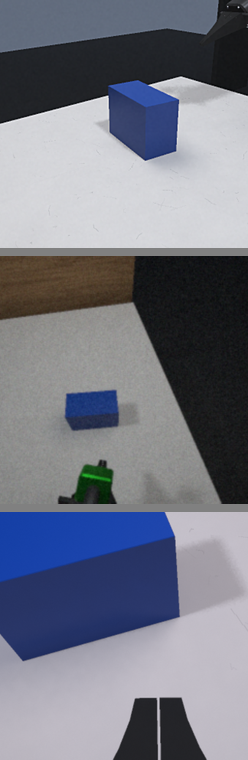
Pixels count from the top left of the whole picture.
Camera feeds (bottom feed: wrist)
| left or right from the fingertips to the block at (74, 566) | left |
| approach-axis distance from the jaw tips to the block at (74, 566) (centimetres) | 11.8 |
